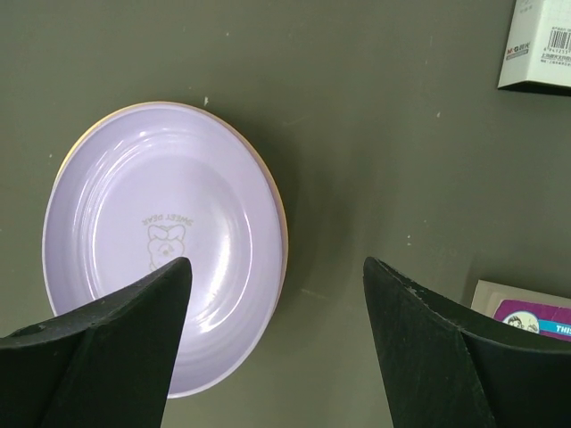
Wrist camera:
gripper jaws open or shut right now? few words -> Open, jaws apart
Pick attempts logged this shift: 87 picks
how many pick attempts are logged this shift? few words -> 87 picks
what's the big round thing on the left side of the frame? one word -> Plate
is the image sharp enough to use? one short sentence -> Yes, the objects on the surface look reasonably sharp.
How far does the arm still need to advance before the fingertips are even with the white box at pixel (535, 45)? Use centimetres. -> Roughly 12 centimeters
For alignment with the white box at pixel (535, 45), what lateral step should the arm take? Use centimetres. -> Right 15 centimeters
